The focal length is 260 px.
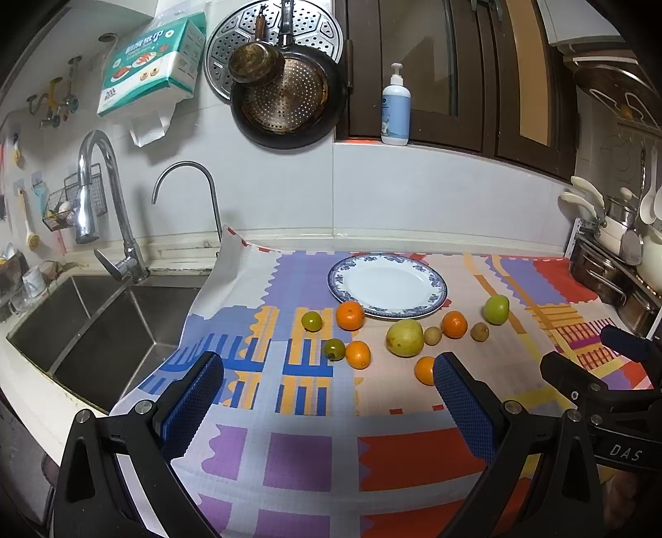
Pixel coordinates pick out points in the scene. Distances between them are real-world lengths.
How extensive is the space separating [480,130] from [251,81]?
529mm

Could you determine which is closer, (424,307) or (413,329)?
(413,329)

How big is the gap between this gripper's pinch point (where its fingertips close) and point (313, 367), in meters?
0.19

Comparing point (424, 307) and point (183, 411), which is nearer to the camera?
point (183, 411)

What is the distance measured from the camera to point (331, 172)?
1.603ft

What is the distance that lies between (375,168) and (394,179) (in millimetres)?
48

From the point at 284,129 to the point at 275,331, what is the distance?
359 millimetres

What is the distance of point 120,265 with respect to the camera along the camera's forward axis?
17.63 inches

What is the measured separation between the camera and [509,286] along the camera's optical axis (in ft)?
1.50

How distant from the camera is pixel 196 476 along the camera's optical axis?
16.8 centimetres

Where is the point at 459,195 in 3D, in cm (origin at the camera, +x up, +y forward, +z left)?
(19.4, 49.6, -29.5)

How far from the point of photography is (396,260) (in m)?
0.53

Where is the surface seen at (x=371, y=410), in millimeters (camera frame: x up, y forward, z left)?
(-141, 249, -47)

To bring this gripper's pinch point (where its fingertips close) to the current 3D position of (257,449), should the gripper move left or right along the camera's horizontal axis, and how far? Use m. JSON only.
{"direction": "left", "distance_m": 0.069}

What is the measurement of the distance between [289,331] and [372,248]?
289 mm

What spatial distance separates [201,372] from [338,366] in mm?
239

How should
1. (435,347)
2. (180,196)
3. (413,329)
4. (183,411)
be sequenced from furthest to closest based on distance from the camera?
(180,196)
(435,347)
(413,329)
(183,411)

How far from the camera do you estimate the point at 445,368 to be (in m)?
0.09

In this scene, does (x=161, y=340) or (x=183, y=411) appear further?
(x=161, y=340)

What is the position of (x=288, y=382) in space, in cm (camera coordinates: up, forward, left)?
(-12.0, 28.3, 4.7)

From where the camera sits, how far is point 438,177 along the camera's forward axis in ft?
1.57

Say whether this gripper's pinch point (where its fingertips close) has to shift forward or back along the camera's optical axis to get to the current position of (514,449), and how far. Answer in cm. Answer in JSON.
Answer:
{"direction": "back", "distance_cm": 8.8}

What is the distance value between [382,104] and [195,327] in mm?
594

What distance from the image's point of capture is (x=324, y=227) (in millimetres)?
554

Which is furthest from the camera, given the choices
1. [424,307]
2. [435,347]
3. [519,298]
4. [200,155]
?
[200,155]

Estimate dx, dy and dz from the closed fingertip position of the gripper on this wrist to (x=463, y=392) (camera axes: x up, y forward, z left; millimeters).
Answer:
(-5, -54, -49)

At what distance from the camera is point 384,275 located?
49.0 centimetres
